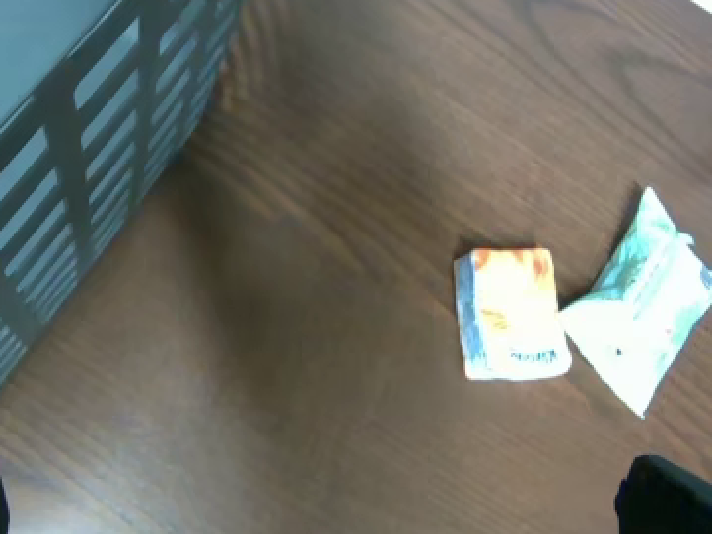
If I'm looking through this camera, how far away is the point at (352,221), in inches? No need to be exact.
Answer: Its depth is about 15in.
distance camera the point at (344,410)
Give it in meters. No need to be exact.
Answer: 0.36m.
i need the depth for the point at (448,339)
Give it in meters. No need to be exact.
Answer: It's about 0.39m away.
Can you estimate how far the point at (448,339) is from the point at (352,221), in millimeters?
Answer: Straight line: 91mm.
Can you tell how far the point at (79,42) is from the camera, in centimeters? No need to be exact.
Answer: I'd say 9cm.
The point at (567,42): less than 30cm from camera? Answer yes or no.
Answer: no
